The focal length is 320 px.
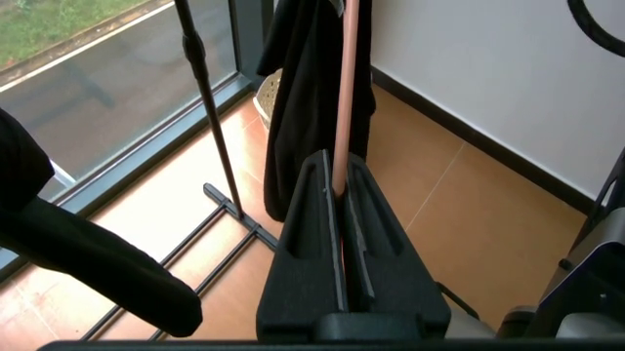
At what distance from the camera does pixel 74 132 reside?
1075 millimetres

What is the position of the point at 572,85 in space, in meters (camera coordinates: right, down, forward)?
(0.912, -0.313, 1.089)

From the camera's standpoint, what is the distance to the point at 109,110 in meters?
1.131

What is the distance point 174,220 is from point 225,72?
71.0 cm

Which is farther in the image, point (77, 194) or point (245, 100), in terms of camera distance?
point (245, 100)

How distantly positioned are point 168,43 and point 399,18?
36.48 inches

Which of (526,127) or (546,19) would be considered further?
(526,127)

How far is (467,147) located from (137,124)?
144.9 centimetres

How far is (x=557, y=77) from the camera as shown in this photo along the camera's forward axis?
110.3 cm

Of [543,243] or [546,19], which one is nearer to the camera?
[546,19]

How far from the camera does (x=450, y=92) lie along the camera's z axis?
4.651 ft

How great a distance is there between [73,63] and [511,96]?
1.537 m

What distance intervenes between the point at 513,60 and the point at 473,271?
2.643ft

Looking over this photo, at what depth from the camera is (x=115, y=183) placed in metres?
1.217

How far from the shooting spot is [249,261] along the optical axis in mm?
1171

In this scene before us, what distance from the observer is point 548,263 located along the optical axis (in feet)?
4.112

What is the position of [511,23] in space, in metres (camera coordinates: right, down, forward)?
(0.696, -0.525, 1.085)

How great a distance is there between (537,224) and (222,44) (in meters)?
1.540

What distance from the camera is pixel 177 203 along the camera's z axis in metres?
1.252

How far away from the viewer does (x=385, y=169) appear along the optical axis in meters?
1.410

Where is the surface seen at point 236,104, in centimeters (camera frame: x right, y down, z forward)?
(-34.2, -33.5, 149.9)
